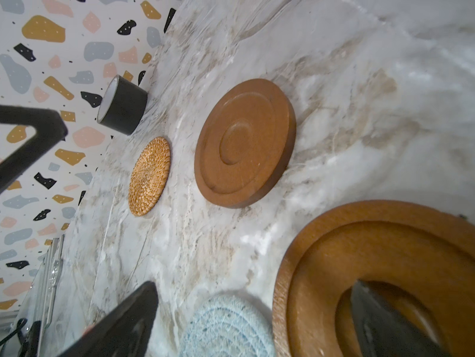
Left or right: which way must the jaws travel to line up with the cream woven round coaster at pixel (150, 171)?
The cream woven round coaster at pixel (150, 171) lies to the gripper's left.
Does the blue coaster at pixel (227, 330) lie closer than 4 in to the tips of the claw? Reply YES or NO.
YES
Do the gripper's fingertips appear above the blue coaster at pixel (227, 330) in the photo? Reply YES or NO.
YES.
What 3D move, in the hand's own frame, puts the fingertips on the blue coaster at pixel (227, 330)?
The hand-frame displacement from the fingertips to the blue coaster at pixel (227, 330) is 1.7 cm to the left, 6.0 cm down and 1.6 cm forward.
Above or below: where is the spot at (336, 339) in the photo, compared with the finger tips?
In the photo, the spot at (336, 339) is below the finger tips.
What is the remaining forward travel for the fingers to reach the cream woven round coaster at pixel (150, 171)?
Depth-wise, along the approach, the cream woven round coaster at pixel (150, 171) lies in front of the fingers by 18.9 cm.
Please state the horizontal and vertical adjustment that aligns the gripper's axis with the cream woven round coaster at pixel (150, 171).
In gripper coordinates, pointing the fingers straight at the cream woven round coaster at pixel (150, 171) calls for a shift of 14.0 cm to the left and 3.1 cm down.
